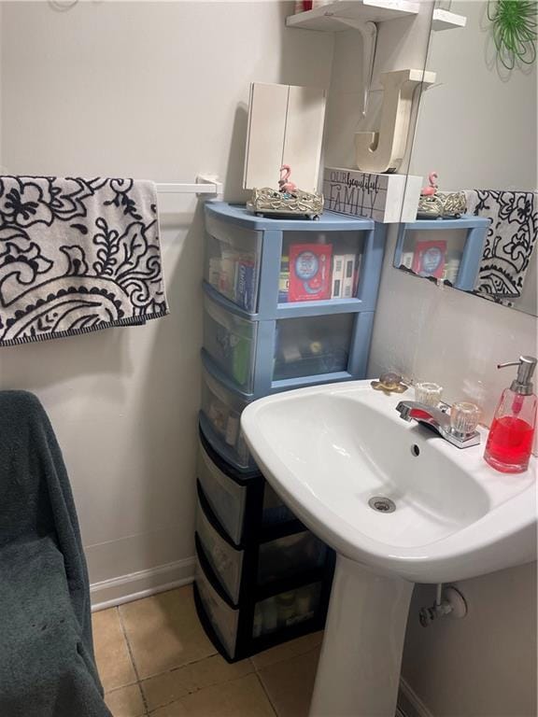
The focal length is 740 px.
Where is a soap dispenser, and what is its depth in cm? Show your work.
Location: (514, 421)
Edges: (504, 472), (526, 356)
Span in pixels = √((526 − 504)² + (472 − 356)²) = 118 px
Physical span ≈ 18.0 cm
Distance = focal length × physical span / span in pixels = 740 × 18.0 / 118 = 112.9 cm
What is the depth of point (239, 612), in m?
1.55
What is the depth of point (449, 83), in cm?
126.6
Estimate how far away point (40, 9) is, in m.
1.25
